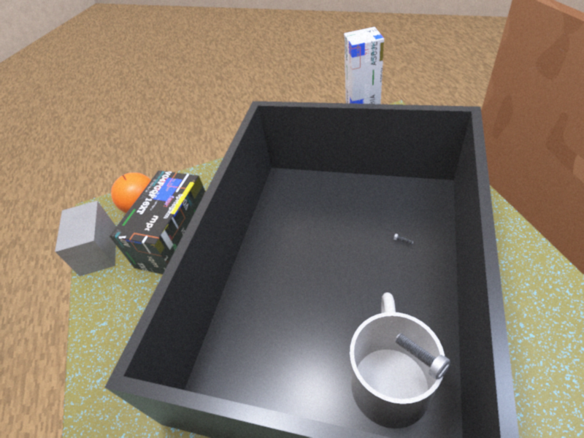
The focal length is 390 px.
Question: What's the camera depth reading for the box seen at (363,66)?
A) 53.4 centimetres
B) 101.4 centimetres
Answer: A) 53.4 centimetres

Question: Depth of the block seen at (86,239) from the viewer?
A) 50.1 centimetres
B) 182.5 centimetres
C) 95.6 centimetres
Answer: A) 50.1 centimetres

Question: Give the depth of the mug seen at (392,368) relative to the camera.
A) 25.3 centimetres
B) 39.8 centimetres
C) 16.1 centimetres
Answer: B) 39.8 centimetres

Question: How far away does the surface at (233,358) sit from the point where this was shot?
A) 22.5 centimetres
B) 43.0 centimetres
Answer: B) 43.0 centimetres

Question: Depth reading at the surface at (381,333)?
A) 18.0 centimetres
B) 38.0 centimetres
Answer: B) 38.0 centimetres

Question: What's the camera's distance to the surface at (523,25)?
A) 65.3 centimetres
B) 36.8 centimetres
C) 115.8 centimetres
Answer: A) 65.3 centimetres

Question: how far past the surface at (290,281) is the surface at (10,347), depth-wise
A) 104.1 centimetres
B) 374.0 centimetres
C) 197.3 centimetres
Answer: A) 104.1 centimetres

